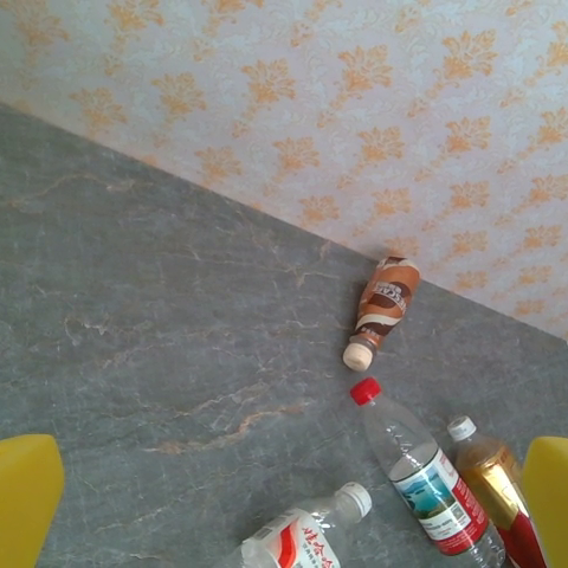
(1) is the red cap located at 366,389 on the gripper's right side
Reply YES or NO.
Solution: YES
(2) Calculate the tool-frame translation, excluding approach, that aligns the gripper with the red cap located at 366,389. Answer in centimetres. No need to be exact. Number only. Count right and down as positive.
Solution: (8, 25)
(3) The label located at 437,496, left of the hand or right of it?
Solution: right
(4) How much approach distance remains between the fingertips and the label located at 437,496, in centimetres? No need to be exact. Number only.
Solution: 26
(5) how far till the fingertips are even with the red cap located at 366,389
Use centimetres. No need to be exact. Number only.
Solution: 34
